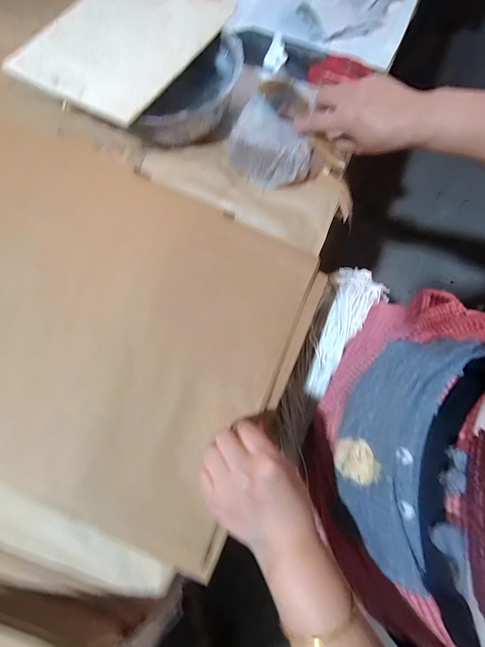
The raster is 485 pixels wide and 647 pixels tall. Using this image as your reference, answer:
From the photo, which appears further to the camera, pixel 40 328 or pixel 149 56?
pixel 149 56

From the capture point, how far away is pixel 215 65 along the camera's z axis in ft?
1.470

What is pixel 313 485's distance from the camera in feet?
1.347

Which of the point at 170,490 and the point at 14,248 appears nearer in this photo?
the point at 170,490

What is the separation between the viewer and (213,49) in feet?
1.468

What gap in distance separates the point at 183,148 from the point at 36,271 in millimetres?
279

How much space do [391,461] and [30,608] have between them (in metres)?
0.357

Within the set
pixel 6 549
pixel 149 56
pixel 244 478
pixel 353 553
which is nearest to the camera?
pixel 244 478

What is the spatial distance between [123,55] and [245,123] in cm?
21.6

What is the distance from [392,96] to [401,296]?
91.5cm

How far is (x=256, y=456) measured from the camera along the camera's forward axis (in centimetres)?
26.5

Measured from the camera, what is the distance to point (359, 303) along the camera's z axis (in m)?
0.467

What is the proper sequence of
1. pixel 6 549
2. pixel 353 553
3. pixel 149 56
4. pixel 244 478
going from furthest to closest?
1. pixel 149 56
2. pixel 353 553
3. pixel 6 549
4. pixel 244 478

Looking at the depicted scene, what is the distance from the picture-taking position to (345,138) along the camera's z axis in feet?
1.191

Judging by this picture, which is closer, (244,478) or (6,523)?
(244,478)

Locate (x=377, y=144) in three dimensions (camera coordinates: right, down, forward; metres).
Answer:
(0.161, -0.214, 0.352)

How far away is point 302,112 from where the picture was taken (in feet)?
1.270

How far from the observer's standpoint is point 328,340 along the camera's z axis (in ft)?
1.504

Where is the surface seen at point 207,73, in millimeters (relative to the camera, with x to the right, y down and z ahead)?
(-54, -381, 442)

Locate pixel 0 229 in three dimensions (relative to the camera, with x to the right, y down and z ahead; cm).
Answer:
(-31.3, -12.3, 38.6)

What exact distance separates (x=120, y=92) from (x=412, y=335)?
521 millimetres

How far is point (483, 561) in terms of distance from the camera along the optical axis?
0.603ft

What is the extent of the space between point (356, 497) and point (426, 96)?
0.427m
